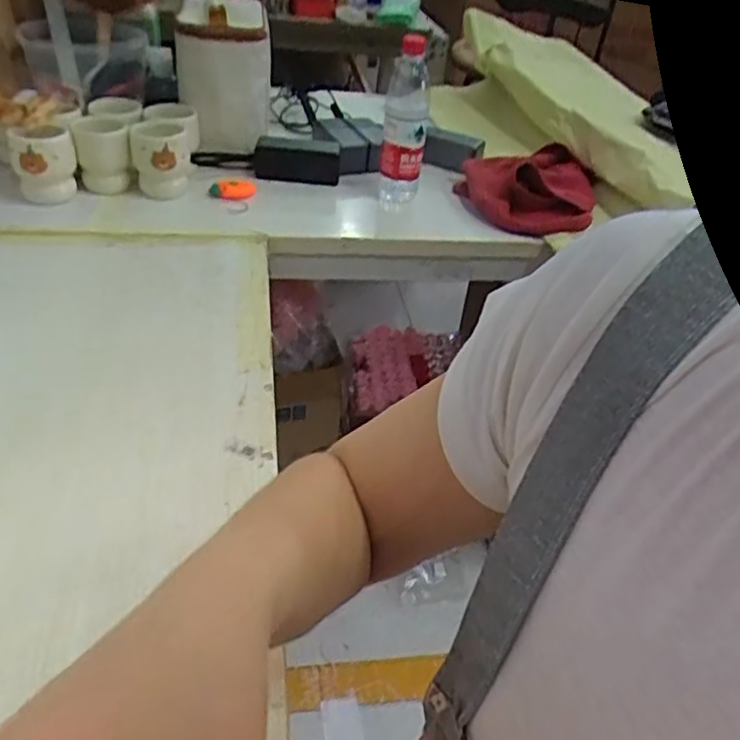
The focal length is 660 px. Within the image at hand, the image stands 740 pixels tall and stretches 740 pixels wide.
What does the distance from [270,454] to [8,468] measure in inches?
7.87

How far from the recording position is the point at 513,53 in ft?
4.229

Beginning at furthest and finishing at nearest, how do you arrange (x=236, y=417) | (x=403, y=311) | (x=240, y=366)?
(x=403, y=311), (x=240, y=366), (x=236, y=417)

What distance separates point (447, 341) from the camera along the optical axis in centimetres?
156.8

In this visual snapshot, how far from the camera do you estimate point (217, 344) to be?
0.672 meters

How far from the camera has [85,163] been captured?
884 mm

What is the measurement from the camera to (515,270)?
3.220ft

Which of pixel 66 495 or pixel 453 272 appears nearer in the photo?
pixel 66 495

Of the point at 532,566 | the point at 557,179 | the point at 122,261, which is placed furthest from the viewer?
the point at 557,179

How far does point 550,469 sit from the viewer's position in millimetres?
245

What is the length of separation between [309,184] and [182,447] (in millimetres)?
573

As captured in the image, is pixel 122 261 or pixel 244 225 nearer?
pixel 122 261

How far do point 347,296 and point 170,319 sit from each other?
89.5 centimetres

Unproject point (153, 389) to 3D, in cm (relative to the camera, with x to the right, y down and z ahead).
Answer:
(-19.6, 1.7, 59.8)

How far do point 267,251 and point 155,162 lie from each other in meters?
0.198

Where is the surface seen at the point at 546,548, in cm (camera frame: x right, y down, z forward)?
(6.5, 6.6, 24.3)

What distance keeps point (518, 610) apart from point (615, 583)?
0.143 ft

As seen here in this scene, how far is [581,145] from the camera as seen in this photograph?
102.9cm

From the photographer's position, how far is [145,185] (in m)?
0.896

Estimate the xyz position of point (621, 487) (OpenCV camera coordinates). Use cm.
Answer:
(8.5, 4.0, 22.4)

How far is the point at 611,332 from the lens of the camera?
0.789 ft

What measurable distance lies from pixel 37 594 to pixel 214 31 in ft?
2.345

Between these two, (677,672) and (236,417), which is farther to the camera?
(236,417)
